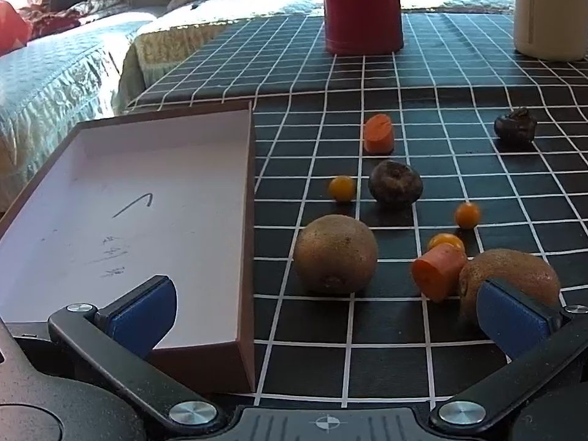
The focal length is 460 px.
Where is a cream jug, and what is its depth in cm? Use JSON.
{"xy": [551, 27], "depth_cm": 59.7}
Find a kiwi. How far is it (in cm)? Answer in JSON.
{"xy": [336, 251], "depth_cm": 26.1}
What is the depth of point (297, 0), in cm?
163.4
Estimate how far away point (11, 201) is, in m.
1.100
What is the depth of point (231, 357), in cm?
19.8
